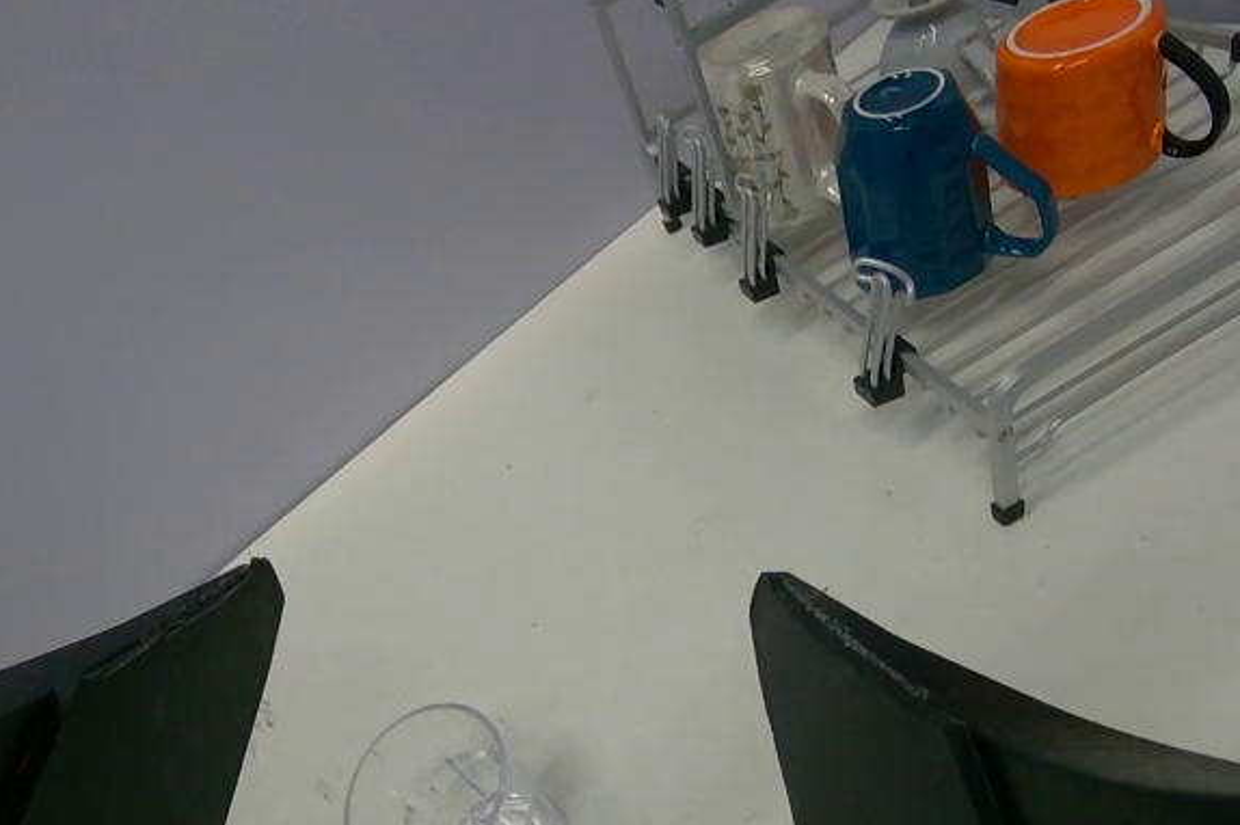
### Does the blue mug located at [917, 154] fit in 5 cm of space side to side?
1: No 2: Yes
1

### Which has more distance from the camera: the orange mug located at [1079, 68] or the white mug located at [776, 89]?
1: the orange mug 2: the white mug
2

### Distance from the dish rack located at [1089, 329] to the white mug located at [776, 89]?
1: 9 cm 2: 5 cm 3: 25 cm 4: 15 cm
3

